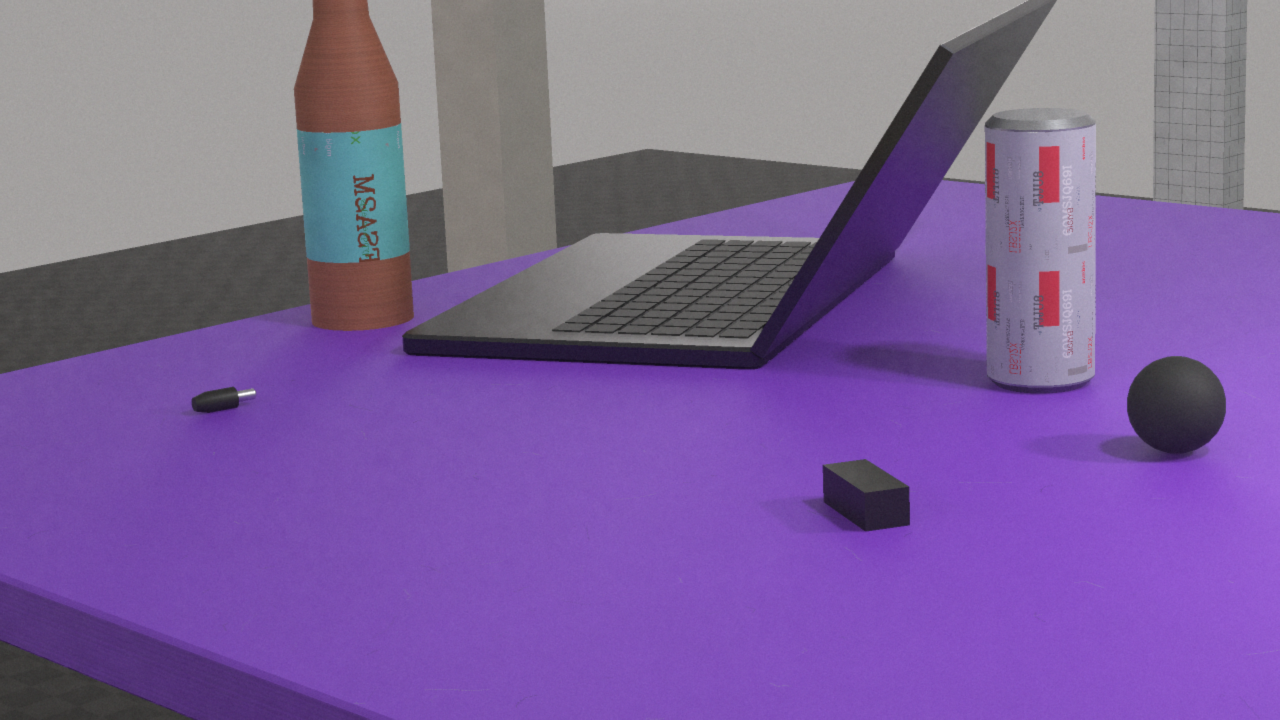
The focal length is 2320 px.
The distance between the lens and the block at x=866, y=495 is 0.93 m.
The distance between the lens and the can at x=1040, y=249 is 1.11 m.
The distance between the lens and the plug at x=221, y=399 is 1.16 m.
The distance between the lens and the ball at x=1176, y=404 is 1.00 m.
